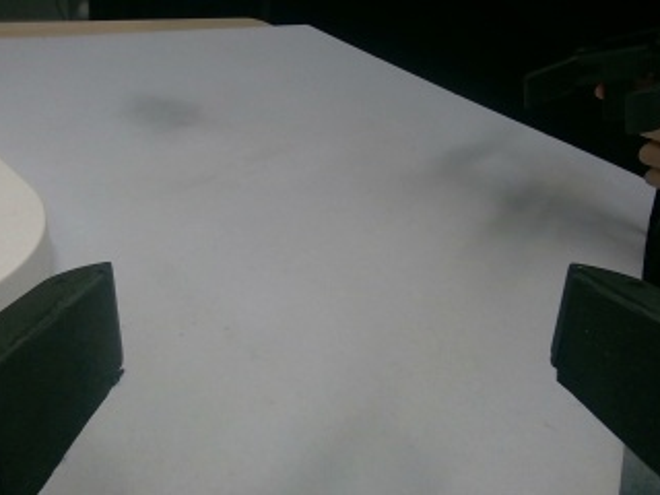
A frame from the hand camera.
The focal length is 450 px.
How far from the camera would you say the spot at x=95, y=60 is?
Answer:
approximately 36.1 cm
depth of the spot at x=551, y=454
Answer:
approximately 19.8 cm
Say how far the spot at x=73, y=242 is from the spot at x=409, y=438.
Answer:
approximately 17.5 cm
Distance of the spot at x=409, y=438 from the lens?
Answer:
approximately 18.2 cm
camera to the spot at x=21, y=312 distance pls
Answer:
approximately 6.4 cm
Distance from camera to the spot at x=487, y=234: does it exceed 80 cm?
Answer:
no
